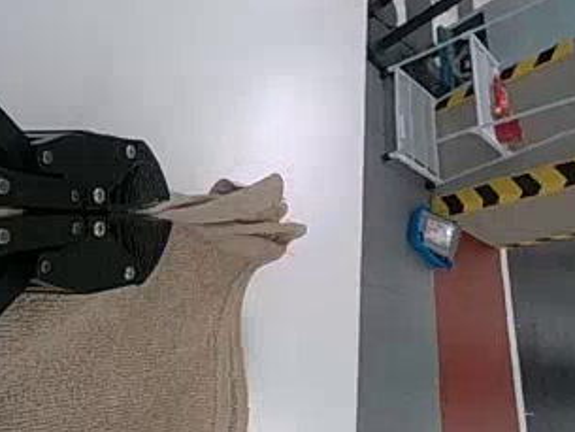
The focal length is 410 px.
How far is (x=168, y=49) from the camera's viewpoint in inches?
14.13

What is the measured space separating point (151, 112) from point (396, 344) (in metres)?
1.656

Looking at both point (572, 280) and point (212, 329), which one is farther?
point (572, 280)

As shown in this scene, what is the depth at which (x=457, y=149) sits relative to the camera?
2.138 metres

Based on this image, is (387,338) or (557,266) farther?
(557,266)

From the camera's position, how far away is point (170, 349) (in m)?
0.283

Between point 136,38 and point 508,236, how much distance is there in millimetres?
2493

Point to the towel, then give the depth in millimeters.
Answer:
(129, 353), 265 millimeters

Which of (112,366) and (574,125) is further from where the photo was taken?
(574,125)

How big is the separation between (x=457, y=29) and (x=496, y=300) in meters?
1.670

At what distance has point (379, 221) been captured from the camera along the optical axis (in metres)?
1.868

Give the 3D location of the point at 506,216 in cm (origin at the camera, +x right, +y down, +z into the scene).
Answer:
(115.1, 0.0, 209.0)

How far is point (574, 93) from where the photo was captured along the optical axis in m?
1.764

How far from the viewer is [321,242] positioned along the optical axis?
0.429m

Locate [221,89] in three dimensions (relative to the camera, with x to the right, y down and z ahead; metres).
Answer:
(-0.062, -0.119, 0.387)

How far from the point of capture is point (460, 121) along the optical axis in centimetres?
217.7

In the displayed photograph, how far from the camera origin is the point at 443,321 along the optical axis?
2018mm

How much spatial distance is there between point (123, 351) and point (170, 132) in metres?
0.172
